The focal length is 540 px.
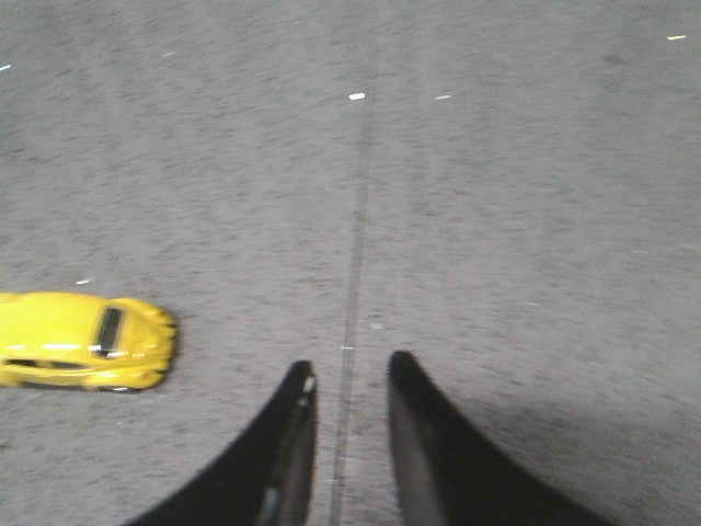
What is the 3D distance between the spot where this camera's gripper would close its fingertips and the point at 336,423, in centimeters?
15.8

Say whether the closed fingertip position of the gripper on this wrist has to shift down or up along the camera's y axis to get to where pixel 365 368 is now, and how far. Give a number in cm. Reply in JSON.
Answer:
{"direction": "down", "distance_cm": 2.9}

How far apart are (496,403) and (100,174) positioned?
278 mm

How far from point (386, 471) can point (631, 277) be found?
168 millimetres

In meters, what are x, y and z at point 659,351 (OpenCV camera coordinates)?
(0.158, 0.051, 0.274)

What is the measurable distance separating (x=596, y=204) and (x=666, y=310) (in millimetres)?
72

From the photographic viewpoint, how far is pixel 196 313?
30.0cm

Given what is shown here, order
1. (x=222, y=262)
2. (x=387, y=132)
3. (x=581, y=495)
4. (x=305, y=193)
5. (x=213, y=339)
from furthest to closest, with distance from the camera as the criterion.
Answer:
1. (x=387, y=132)
2. (x=305, y=193)
3. (x=222, y=262)
4. (x=213, y=339)
5. (x=581, y=495)

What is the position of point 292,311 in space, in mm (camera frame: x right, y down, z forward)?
(-30, 34, 296)

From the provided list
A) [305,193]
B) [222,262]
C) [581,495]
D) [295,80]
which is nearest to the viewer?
[581,495]

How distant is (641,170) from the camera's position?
0.332m

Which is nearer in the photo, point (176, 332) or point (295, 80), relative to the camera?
point (176, 332)

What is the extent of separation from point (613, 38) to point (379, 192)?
0.711 ft

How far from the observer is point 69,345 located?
258 millimetres

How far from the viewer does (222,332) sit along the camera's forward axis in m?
0.293

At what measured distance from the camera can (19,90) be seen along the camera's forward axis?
1.302 feet

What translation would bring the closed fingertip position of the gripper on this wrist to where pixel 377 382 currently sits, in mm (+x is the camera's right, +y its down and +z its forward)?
(12, 35, 157)

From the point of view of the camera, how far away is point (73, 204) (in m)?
0.342

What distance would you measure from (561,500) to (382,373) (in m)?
0.214

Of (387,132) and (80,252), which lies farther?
(387,132)

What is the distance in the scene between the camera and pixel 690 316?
0.927 feet

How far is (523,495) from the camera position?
0.065m

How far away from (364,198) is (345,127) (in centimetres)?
6.0

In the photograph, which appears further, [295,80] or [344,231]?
[295,80]

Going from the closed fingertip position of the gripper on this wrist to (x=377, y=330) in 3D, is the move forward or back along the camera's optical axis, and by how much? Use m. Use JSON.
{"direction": "forward", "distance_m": 0.171}

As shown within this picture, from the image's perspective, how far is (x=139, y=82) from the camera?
0.395 metres

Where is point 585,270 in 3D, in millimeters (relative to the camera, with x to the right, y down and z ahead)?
(131, 11, 299)
